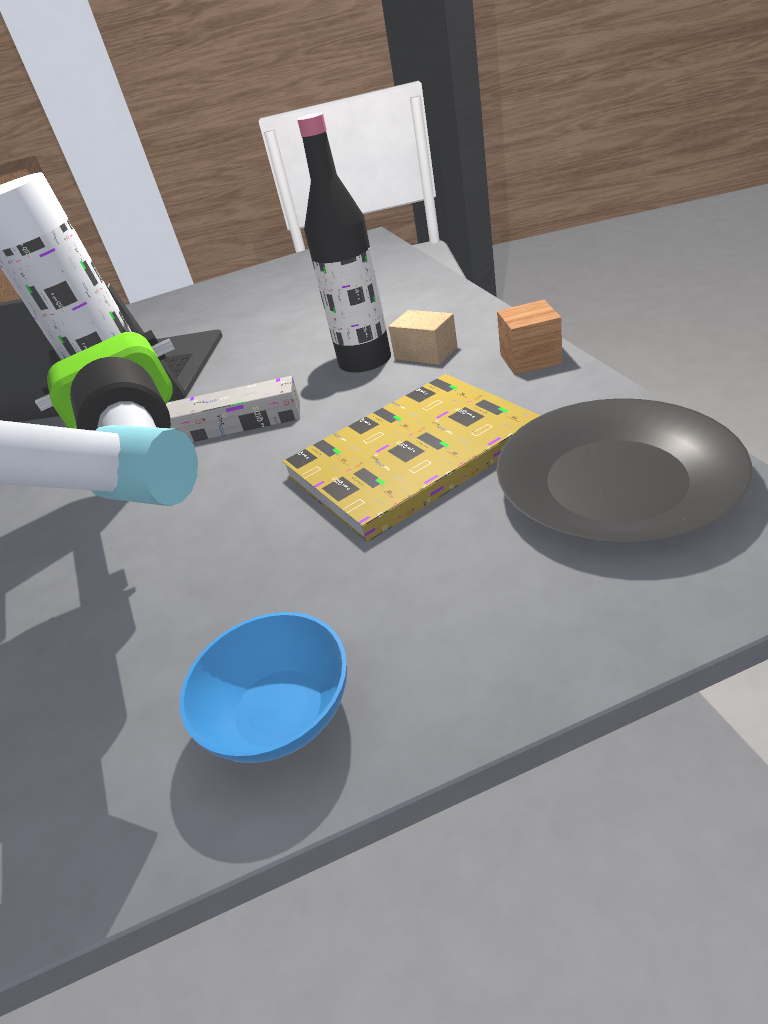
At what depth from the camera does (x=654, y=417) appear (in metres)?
0.655

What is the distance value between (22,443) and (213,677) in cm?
21.3

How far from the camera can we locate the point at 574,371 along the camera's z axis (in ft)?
2.577

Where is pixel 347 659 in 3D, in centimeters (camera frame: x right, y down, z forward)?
(-2.9, 11.6, 51.2)

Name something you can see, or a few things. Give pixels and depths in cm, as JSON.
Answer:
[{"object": "plate", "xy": [624, 469], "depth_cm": 62.0}]

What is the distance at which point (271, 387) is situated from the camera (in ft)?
2.675

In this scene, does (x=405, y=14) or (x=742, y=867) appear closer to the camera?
(x=742, y=867)

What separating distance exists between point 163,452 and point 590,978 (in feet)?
2.916

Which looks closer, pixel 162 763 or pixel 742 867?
pixel 162 763

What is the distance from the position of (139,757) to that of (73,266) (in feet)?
1.458

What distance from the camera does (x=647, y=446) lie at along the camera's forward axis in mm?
641

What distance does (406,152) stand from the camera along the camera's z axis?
5.648ft

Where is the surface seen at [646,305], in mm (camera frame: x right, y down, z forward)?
(938, -738, 2328)

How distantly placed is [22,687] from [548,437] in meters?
0.539

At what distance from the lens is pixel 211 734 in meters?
0.459

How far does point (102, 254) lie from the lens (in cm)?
298.3

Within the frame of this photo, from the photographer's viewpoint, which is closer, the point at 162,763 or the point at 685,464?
the point at 162,763

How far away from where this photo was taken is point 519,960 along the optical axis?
0.891 m
